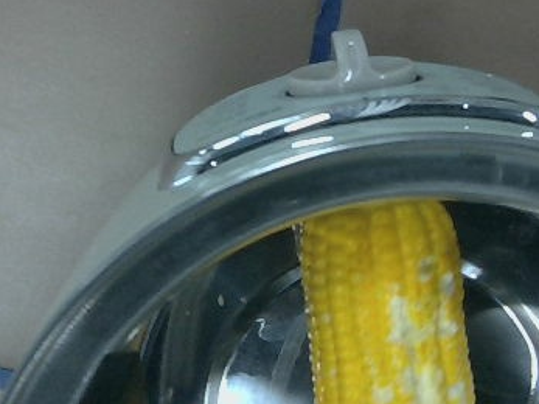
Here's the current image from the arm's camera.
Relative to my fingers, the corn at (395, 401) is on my right.
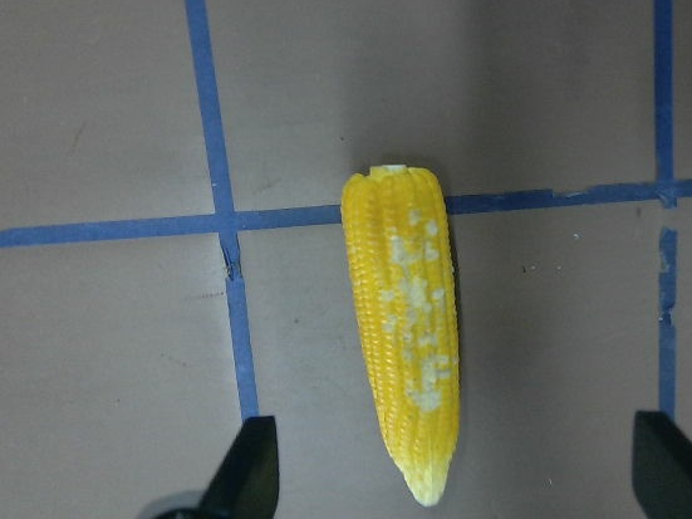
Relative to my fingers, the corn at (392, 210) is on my left.
